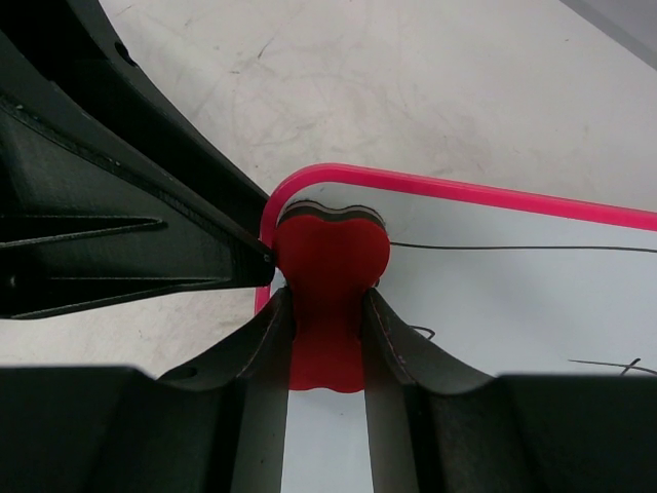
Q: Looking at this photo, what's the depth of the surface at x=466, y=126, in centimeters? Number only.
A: 34.6
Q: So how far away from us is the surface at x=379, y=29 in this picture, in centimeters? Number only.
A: 36.0
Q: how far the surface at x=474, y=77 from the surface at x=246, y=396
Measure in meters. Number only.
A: 0.370
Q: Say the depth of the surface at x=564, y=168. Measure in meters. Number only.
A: 0.343
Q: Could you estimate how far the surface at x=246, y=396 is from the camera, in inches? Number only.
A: 2.5
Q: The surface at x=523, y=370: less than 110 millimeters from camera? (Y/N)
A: N
